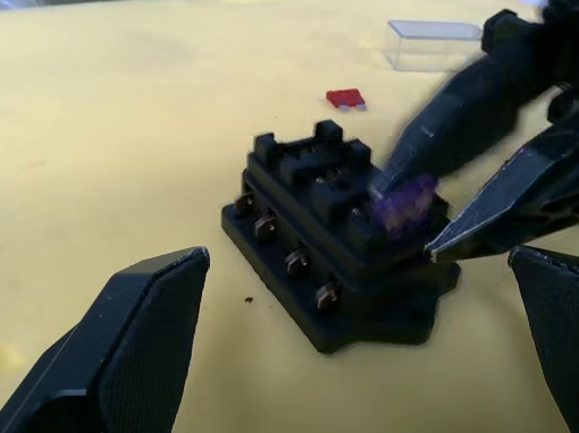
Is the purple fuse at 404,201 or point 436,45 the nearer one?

the purple fuse at 404,201

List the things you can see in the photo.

A black fuse block, a purple fuse, a red fuse, a clear plastic cover and black gripper fingers on a yellow surface.

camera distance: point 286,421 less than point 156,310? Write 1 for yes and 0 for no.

0

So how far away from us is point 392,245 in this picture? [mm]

~116mm

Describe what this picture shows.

Black gripper fingers hold a purple fuse at a black fuse block on a pale yellow surface, with a red fuse and a clear plastic cover lying behind it.

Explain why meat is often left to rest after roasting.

Resting lets the juices settle back into the meat, so less runs out when it is carved.

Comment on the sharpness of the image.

Somewhat soft, with some motion blur.

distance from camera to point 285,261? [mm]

~137mm

